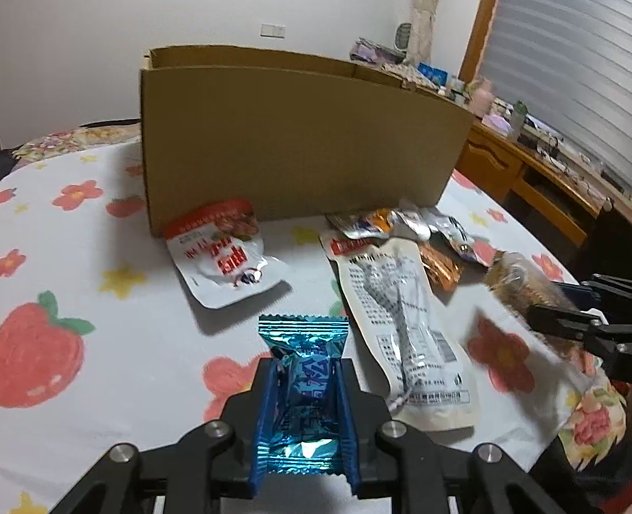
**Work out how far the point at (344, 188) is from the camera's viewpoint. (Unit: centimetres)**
Depth: 26.9cm.

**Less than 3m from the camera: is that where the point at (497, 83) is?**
yep

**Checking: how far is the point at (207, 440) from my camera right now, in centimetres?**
6.6cm or so.

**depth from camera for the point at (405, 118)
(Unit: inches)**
About 9.5in from the camera.

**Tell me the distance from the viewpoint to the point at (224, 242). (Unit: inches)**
Estimated at 8.0in.

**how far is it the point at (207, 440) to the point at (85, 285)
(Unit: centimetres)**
Roughly 16.0cm in a straight line.

